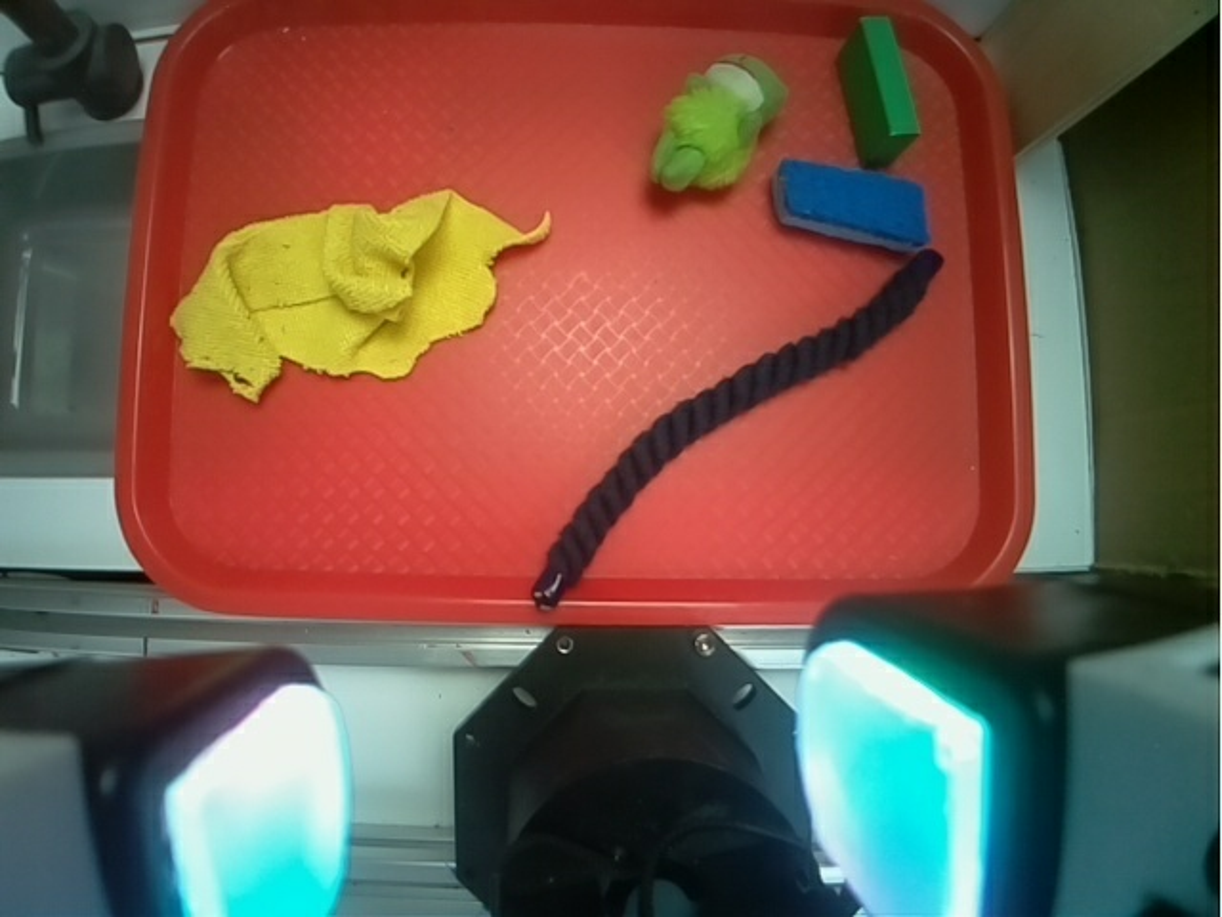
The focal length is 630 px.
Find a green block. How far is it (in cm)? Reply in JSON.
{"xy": [879, 88], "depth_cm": 27.0}
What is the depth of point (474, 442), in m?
0.286
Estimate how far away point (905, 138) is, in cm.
27.1
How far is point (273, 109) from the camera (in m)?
0.289
